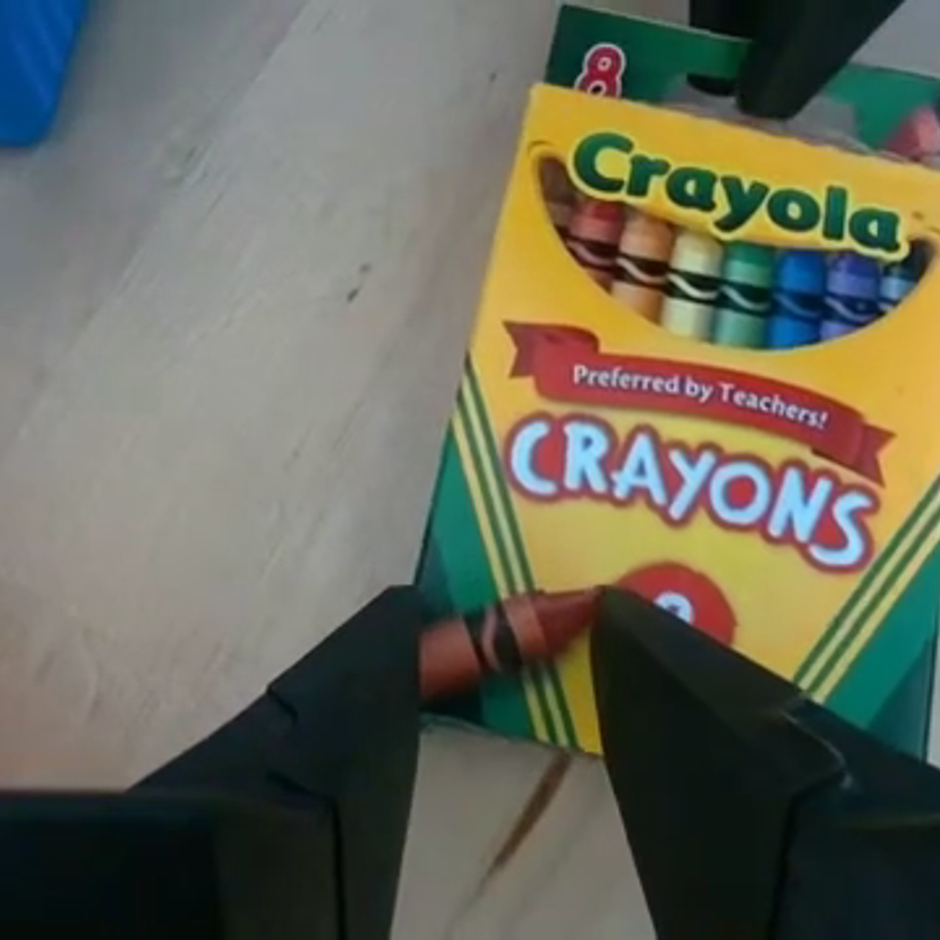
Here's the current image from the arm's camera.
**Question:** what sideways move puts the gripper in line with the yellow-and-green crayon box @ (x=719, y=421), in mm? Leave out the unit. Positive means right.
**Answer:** +31

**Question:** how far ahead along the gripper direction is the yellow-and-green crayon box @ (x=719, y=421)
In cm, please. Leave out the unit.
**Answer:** 1.7

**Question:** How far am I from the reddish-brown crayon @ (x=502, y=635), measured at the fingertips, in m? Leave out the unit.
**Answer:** 0.002

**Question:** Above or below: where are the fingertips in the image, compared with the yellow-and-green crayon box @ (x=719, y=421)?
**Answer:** below

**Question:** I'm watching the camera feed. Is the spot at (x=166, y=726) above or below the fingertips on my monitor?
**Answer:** below

